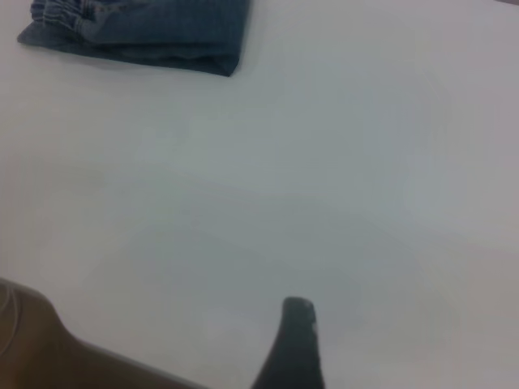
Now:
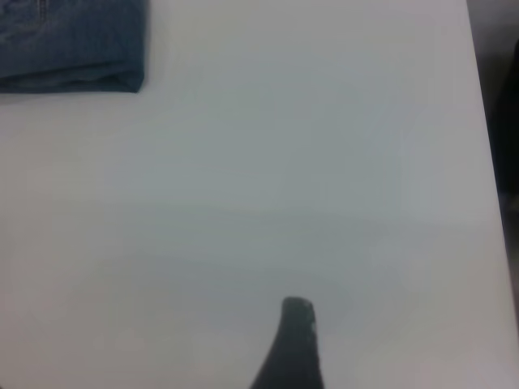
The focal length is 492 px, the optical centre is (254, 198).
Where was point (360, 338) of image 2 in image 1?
[411, 353]
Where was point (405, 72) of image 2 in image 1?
[504, 95]
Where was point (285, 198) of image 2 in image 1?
[357, 201]
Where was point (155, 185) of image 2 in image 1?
[232, 167]
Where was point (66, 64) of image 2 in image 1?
[169, 40]
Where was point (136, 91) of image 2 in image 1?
[228, 75]
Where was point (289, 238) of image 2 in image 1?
[355, 241]
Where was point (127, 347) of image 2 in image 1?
[183, 313]
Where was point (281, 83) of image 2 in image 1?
[372, 88]
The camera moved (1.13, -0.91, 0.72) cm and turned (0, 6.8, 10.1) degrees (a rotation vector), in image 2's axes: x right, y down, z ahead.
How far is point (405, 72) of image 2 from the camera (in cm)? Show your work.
In image 1: (504, 95)
Lens distortion: small
Without the rotation = (504, 95) rotated by (0, -6.8, -10.1) degrees = (414, 65)
Disparity in x = 414 - 405 = 9 px, too small to triangulate
Estimated depth: about 56.0 cm
